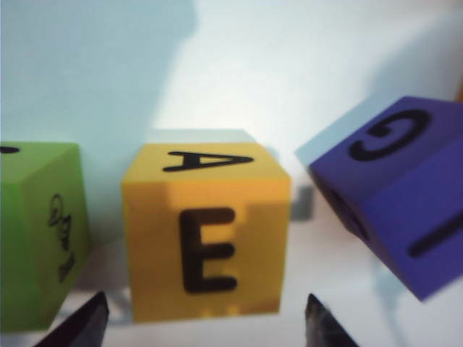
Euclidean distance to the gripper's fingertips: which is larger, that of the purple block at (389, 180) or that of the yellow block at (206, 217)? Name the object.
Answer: purple block
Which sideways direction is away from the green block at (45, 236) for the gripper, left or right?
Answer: right
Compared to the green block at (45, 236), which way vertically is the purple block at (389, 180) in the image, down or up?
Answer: up
